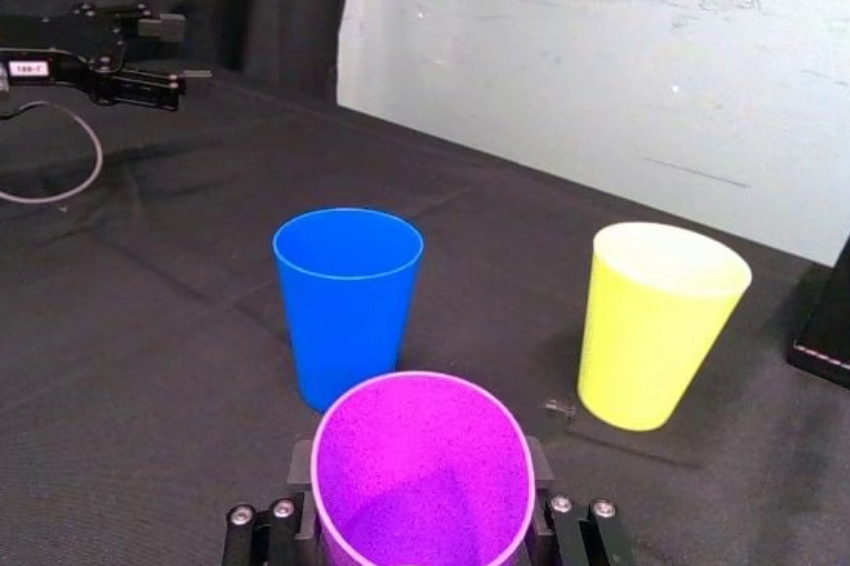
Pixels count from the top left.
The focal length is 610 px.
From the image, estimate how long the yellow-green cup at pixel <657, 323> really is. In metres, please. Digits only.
0.095
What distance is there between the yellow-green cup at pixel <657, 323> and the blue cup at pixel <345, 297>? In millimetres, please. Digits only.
126
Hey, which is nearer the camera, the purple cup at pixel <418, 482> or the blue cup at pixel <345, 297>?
purple cup
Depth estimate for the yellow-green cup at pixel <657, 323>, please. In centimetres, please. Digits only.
24.3
